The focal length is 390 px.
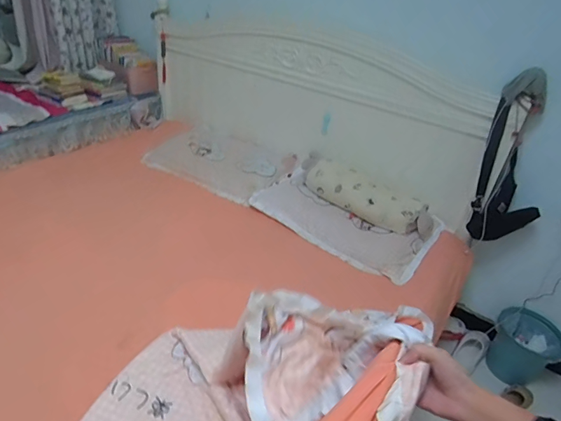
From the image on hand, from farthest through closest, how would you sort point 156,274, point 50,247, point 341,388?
point 156,274, point 50,247, point 341,388

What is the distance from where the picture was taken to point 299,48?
1854 millimetres

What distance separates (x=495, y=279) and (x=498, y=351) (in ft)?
1.063

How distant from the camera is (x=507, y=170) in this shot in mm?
1620

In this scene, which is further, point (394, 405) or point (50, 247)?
point (50, 247)

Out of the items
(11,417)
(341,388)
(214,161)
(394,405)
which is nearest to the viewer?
(394,405)

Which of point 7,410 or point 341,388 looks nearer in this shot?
point 341,388

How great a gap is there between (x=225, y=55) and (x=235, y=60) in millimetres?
67

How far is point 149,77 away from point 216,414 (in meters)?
2.088

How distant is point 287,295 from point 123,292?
1.036 metres

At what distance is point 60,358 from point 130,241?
500 mm

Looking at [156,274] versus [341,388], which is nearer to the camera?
[341,388]

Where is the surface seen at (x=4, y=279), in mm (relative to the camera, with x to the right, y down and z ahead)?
(-952, 238, 1333)

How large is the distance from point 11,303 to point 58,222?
0.375m

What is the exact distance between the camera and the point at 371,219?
1644 mm

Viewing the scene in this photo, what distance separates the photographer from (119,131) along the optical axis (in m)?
2.244

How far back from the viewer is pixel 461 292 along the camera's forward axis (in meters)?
1.839

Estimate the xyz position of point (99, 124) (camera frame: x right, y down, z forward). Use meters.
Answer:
(-1.002, -0.477, 2.142)

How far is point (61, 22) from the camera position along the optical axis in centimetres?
215.8

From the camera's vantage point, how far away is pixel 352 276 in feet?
5.514

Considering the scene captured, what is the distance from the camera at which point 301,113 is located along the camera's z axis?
2.080m

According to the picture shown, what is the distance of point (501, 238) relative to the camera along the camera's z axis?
5.150 feet

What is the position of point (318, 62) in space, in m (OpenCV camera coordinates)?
(0.181, -0.707, 1.849)
